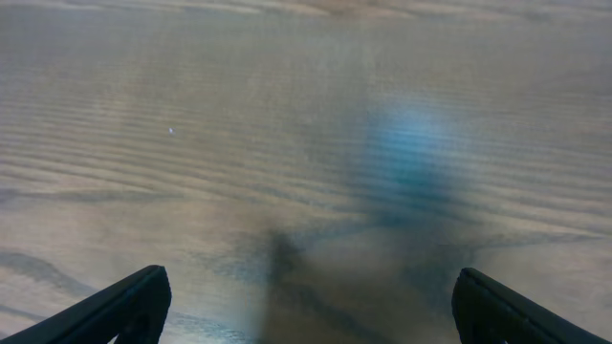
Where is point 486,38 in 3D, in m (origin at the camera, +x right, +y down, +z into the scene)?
(0.142, -0.107, 0.247)

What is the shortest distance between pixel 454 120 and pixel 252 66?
158 millimetres

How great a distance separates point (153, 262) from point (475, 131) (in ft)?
0.728

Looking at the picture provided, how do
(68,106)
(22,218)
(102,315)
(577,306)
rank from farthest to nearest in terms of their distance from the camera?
(68,106)
(22,218)
(577,306)
(102,315)

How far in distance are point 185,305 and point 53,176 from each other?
13.9 cm

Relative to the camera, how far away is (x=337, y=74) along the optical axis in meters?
0.239

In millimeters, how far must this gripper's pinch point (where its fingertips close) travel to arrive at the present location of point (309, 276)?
82

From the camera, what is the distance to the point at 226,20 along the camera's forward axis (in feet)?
0.911

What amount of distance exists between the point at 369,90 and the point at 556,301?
0.553 ft

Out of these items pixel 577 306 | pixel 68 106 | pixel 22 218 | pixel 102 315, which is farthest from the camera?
pixel 68 106

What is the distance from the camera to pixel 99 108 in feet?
0.790

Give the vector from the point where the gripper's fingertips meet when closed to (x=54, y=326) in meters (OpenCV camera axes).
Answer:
(-0.048, -0.004, -0.036)

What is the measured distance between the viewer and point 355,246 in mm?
180

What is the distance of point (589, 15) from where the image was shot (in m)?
0.250

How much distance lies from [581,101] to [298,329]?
0.790 feet

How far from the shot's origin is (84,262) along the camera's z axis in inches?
7.34

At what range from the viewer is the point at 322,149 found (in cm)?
21.0

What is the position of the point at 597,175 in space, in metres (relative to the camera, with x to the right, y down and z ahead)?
(0.177, 0.002, 0.189)

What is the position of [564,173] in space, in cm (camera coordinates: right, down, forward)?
(15.9, 0.1, 19.1)

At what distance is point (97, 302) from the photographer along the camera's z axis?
68 millimetres

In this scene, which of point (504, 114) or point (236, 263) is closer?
point (236, 263)

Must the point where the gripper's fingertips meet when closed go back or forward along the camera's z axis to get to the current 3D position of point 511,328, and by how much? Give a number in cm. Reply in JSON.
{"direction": "back", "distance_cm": 2.6}

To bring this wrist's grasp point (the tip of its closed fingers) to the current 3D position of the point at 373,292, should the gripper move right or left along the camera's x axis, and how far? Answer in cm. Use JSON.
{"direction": "right", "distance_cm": 3.6}

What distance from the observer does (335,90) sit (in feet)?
0.763

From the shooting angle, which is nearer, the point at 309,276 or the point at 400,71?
the point at 309,276

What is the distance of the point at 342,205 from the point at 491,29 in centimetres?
19.7
